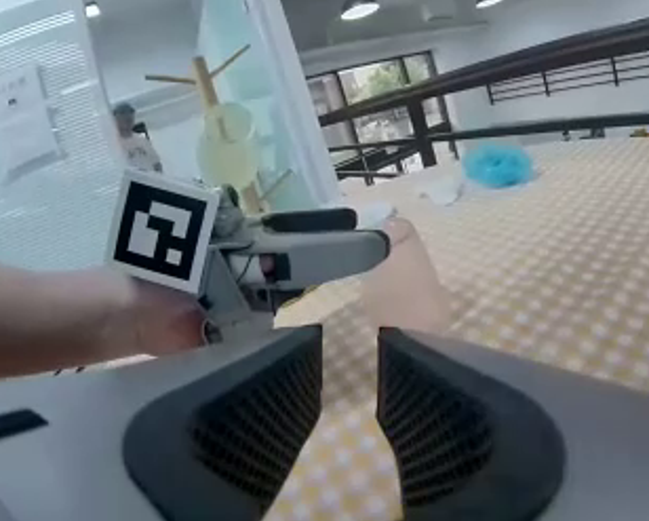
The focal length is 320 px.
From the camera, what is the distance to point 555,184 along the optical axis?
42.2cm

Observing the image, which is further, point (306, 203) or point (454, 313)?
point (306, 203)

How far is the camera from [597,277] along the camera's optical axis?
241 mm

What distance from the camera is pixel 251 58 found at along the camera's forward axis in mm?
1700

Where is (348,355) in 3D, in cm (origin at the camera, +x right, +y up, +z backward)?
(2.1, -8.8, -30.1)

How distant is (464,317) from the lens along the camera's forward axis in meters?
0.28

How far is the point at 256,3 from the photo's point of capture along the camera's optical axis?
4.581ft

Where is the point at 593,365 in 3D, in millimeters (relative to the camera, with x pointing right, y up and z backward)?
(180, -84, -182)

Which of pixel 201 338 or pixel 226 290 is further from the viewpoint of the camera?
pixel 201 338

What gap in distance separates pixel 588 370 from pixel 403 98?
4.176 ft

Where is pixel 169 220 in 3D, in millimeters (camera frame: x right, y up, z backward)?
(-96, 22, -190)

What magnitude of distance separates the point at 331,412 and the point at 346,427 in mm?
20

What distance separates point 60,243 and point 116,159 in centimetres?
51.7

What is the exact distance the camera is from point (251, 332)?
248 mm

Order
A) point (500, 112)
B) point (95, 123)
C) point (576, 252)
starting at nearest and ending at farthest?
point (576, 252) < point (95, 123) < point (500, 112)

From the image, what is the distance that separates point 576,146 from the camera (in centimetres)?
51.5

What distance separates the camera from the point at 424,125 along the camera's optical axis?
47.57 inches

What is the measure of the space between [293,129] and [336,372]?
5.401 feet

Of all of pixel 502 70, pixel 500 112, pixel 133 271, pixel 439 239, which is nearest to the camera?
pixel 133 271

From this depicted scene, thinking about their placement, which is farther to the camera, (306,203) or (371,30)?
(371,30)

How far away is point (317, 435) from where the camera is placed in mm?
235

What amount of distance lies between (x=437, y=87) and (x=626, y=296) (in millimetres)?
1067
